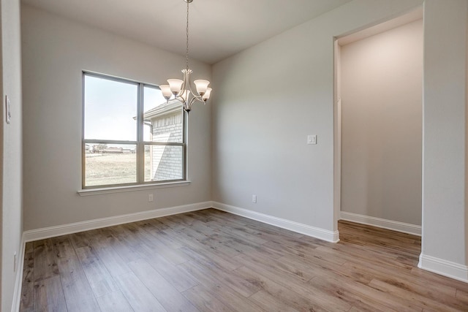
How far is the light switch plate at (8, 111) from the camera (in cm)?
111.7
